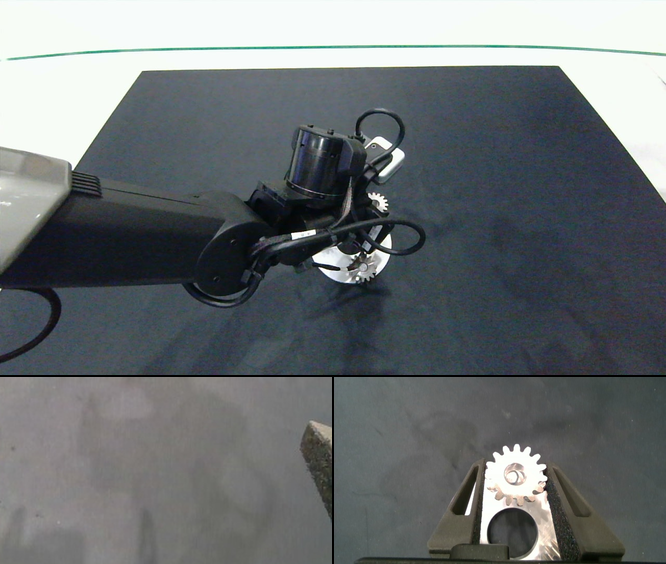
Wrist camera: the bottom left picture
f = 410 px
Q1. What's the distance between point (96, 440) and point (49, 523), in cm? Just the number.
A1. 8

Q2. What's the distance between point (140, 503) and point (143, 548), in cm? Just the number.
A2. 4

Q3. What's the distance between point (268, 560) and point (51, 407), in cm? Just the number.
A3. 23

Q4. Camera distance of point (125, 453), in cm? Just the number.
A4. 34

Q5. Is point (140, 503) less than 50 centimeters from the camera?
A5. yes

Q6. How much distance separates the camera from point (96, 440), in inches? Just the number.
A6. 13

